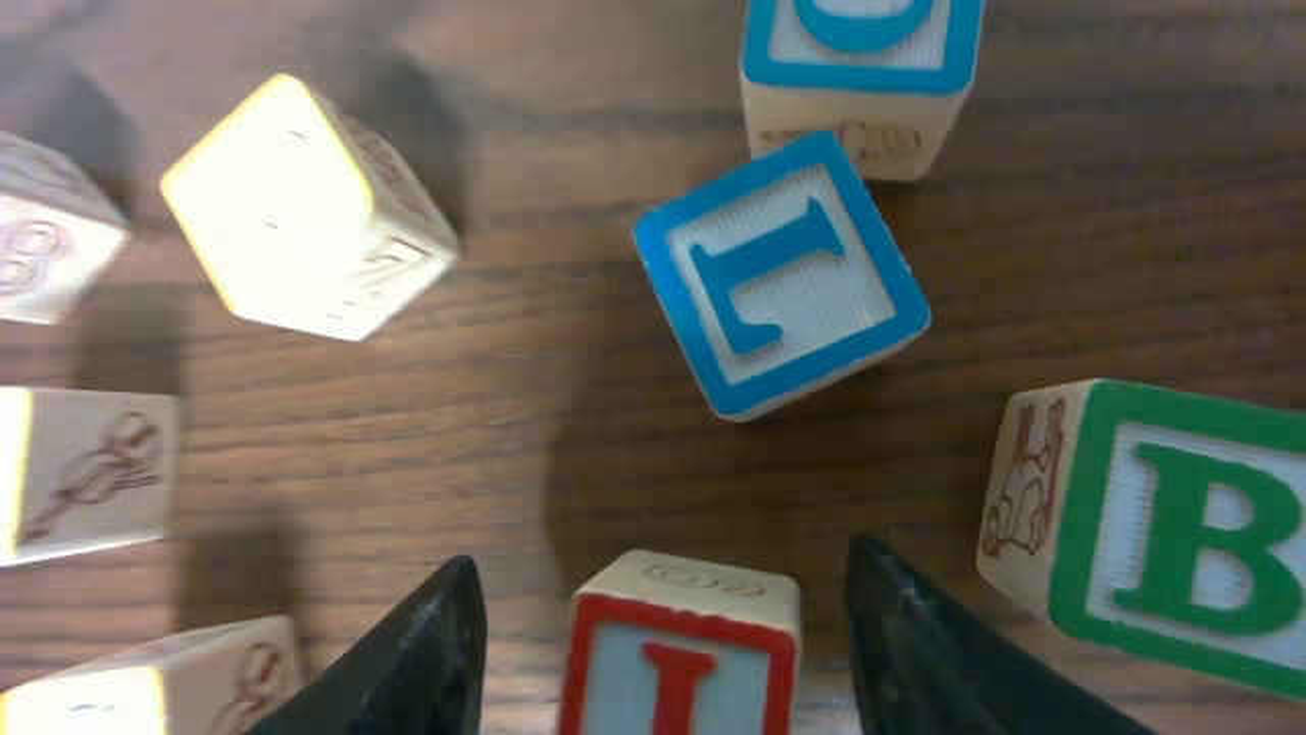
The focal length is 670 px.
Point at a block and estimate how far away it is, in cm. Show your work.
Pixel: (786, 288)
Edge pixels: (674, 328), (886, 227)
Size in the image = sqrt((886 - 674)**2 + (328 - 227)**2) = 235 px
True size ~ 3.0 cm
Depth = focal length * true size / size in the image = 670 * 3.0 / 235 = 8.6 cm
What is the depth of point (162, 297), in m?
0.144
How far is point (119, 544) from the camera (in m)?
0.128
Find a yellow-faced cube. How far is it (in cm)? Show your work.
Pixel: (88, 442)
Edge pixels: (89, 393), (89, 550)
Size in the image = 550 - 393 = 157 px
True size ~ 2.9 cm
Depth = focal length * true size / size in the image = 670 * 2.9 / 157 = 12.4 cm
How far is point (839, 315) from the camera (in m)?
0.084
